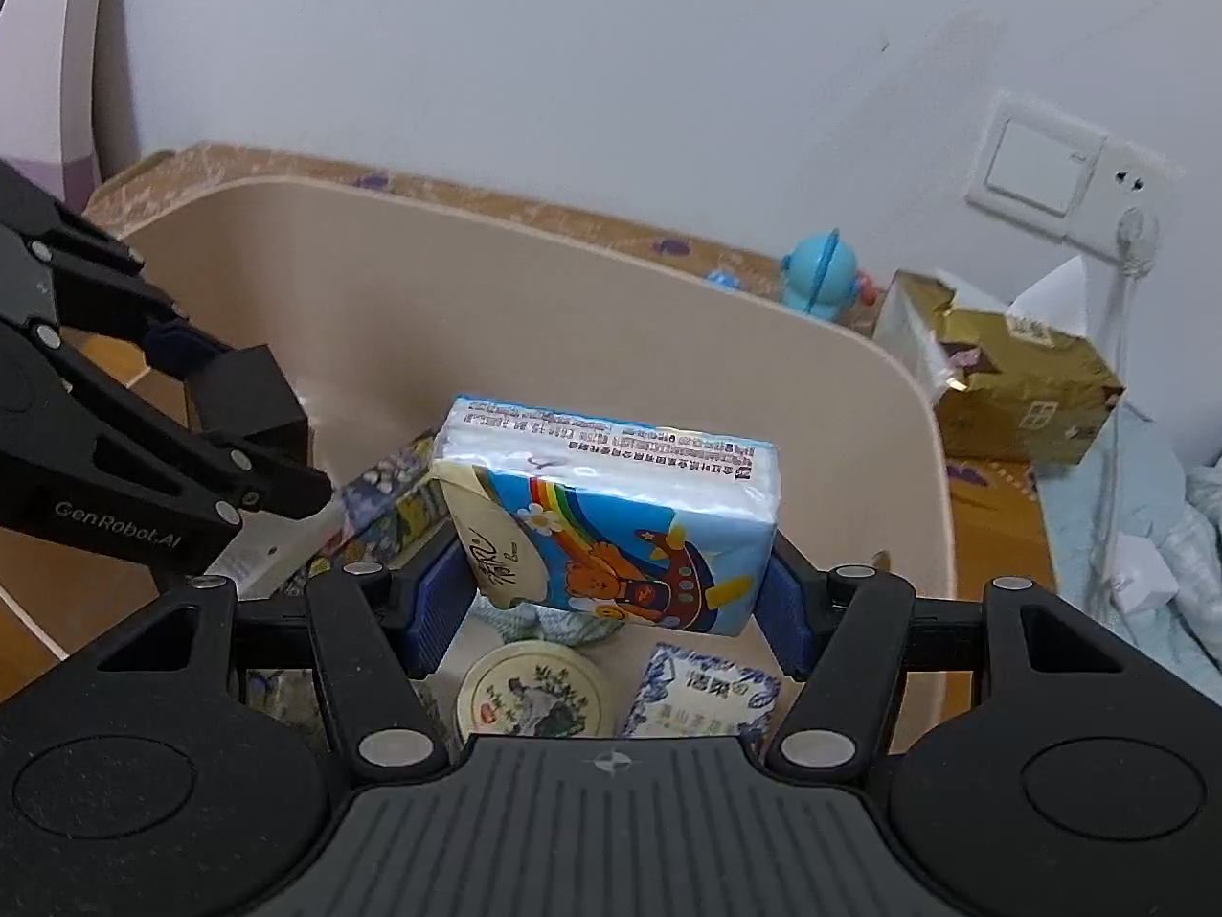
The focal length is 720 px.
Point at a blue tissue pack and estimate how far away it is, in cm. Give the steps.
Position in the image: (619, 516)
Endpoints: (443, 495), (773, 545)
Span in the image = √((773 − 443)² + (545 − 495)²) = 334 px
True span ≈ 5.7 cm
Distance = focal length × true span / span in the image = 720 × 5.7 / 334 = 12.3 cm
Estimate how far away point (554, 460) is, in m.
0.118
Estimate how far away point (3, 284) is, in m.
0.127
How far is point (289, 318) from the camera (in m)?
0.317
